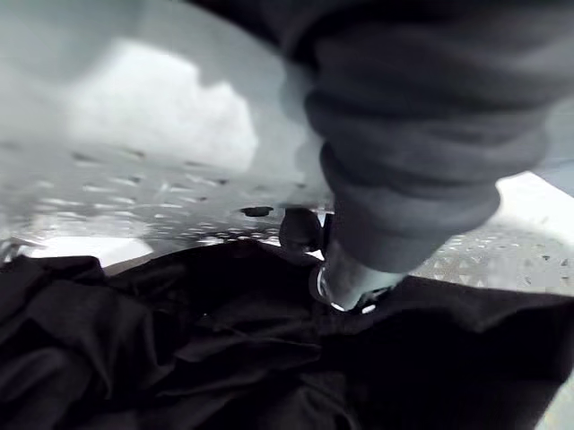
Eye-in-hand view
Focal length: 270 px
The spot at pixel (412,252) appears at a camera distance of seventy-nine millimetres.
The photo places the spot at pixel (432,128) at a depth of fifty-two millimetres.
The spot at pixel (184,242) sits one hundred eighty-eight millimetres from the camera.
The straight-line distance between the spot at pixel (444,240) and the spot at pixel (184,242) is one hundred sixty-two millimetres.
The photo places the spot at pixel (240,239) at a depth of one hundred eighty-eight millimetres.
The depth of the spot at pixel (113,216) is one hundred fifty-one millimetres.
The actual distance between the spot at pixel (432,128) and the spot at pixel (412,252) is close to thirty-nine millimetres.
